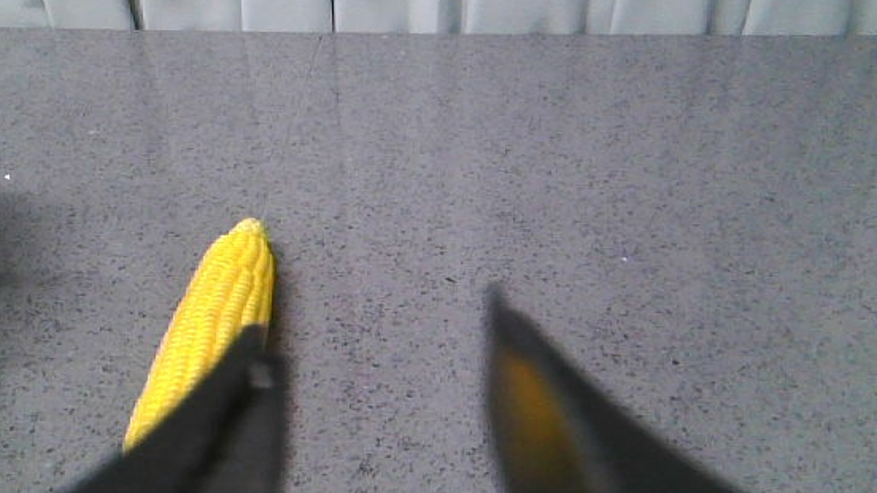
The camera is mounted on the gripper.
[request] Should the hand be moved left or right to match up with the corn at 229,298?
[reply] left
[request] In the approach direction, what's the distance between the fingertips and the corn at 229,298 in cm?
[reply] 23.8 centimetres
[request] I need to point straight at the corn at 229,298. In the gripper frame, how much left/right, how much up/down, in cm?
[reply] left 7.2 centimetres, down 12.7 centimetres
